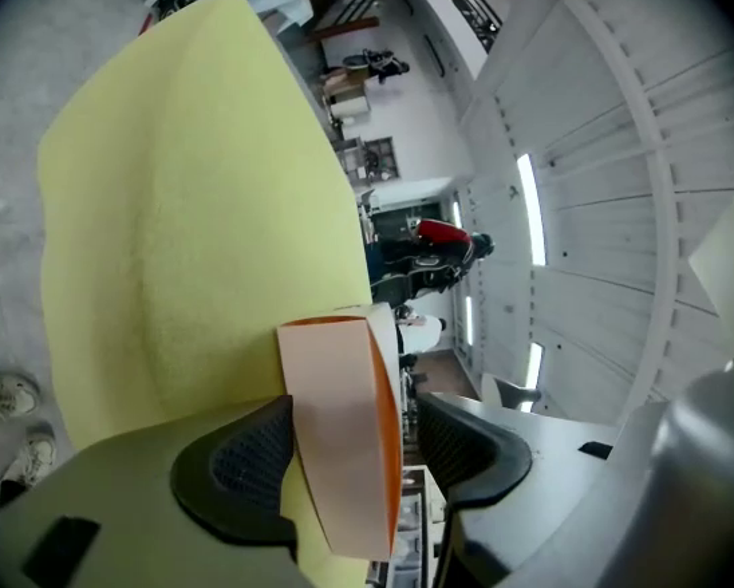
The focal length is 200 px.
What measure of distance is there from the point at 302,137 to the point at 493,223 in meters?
4.185

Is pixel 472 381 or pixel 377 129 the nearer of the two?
pixel 377 129

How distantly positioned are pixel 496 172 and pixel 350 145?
2655mm

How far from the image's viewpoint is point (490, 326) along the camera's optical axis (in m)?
4.191

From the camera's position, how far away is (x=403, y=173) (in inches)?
141.43

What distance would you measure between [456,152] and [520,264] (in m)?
2.466

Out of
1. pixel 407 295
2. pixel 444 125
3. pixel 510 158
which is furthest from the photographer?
pixel 444 125

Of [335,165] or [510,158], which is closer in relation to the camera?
[335,165]

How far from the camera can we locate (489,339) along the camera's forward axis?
430.7cm

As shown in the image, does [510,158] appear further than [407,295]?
Yes

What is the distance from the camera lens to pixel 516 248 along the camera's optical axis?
2855 mm

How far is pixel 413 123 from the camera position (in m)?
3.273

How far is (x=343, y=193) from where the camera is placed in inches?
17.80

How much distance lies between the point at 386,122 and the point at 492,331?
16.014 ft

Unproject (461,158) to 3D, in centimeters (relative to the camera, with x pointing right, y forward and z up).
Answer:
(188.2, 342.2, 265.7)

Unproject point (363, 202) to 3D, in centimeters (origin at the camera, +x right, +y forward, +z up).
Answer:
(-4.6, 339.1, 159.7)

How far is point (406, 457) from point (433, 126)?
611.8 cm

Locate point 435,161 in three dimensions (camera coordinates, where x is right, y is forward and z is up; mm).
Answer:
(1362, 3480, 2570)

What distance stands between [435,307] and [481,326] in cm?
135.9

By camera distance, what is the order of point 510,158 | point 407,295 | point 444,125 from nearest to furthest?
point 407,295 < point 510,158 < point 444,125

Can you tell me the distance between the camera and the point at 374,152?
3.479m

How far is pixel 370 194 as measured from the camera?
336.6 centimetres

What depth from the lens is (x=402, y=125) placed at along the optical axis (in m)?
3.294
